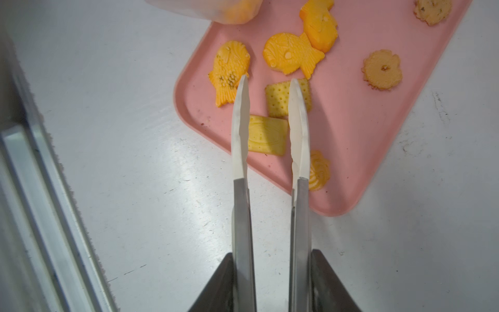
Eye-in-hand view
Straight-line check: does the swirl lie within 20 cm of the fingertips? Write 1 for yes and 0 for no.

1

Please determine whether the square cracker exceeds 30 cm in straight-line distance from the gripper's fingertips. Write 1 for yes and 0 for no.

0

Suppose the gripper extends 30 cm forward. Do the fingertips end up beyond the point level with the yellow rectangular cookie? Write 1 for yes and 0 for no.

1

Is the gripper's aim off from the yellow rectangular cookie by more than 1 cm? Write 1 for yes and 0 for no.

1

